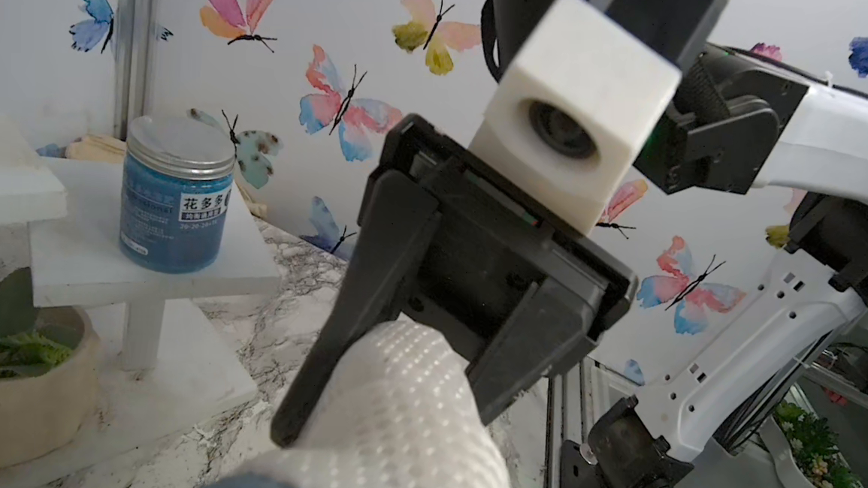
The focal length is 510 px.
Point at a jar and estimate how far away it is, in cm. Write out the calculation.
Location: (178, 167)
Opposite edges: (167, 271), (184, 117)
Size in the image = sqrt((184 - 167)^2 + (271 - 117)^2) = 155 px
True size ≈ 9.9 cm
Depth = focal length * true size / size in the image = 510 * 9.9 / 155 = 32.6 cm
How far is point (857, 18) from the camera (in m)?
0.56
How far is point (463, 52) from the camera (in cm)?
64.5
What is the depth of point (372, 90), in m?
0.68
